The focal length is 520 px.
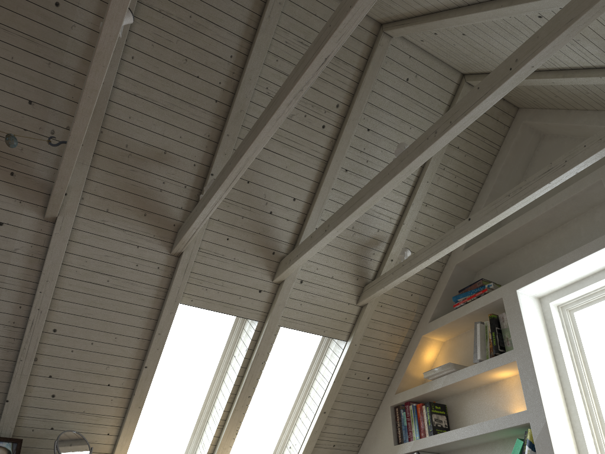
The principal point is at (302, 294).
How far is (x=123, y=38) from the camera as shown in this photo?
2.22 metres

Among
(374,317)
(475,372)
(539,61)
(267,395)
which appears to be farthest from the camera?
(267,395)

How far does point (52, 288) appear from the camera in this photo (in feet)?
8.16

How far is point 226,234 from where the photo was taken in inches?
109

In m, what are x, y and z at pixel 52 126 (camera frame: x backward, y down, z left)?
(-2.28, -0.74, 1.10)

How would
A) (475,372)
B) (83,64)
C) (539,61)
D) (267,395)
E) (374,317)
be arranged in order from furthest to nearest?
(267,395)
(374,317)
(475,372)
(83,64)
(539,61)

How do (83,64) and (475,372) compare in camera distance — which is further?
(475,372)

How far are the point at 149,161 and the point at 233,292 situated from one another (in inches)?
32.6

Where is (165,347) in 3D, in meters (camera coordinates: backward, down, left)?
(-3.15, 0.32, 0.83)

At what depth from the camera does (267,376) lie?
3513mm

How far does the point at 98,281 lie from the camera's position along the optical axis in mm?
2597

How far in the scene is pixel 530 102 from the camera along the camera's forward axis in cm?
299

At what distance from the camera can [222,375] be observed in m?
3.28

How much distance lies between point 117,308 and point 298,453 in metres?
1.60

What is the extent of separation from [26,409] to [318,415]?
1.71m

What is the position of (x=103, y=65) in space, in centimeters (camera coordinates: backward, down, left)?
(-167, -73, 64)

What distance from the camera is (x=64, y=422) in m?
2.80

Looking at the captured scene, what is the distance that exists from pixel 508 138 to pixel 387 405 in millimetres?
1900

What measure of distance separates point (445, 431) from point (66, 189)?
2.55m

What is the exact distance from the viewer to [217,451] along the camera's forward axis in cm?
321

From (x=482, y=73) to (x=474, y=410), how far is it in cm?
195

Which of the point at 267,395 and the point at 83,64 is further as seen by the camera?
the point at 267,395

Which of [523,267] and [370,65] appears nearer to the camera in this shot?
[370,65]
